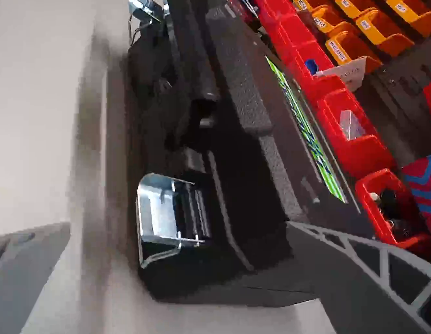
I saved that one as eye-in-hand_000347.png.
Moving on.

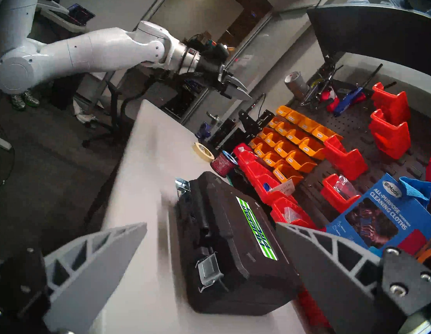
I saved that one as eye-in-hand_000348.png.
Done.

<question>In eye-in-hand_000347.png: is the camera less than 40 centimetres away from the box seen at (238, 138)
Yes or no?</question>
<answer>yes</answer>
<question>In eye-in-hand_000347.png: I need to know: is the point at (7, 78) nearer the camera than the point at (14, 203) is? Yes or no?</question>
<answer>no</answer>
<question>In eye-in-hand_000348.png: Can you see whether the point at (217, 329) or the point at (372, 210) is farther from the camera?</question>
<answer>the point at (372, 210)</answer>
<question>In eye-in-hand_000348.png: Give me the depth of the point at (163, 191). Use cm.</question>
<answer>about 44.3 centimetres</answer>
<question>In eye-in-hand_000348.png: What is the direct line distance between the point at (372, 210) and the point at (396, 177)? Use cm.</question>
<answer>about 26.7 centimetres</answer>
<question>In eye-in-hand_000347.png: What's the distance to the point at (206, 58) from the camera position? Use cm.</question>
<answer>about 20.6 centimetres</answer>
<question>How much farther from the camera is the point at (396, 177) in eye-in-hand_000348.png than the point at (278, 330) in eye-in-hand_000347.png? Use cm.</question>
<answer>21.9 centimetres</answer>
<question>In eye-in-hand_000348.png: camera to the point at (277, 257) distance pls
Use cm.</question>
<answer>about 32.8 centimetres</answer>
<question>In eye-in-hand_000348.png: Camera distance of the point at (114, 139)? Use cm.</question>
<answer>about 198.8 centimetres</answer>
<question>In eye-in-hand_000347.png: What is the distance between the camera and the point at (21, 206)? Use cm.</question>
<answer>about 15.5 centimetres</answer>
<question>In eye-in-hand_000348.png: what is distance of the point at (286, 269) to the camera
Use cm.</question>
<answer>about 31.5 centimetres</answer>
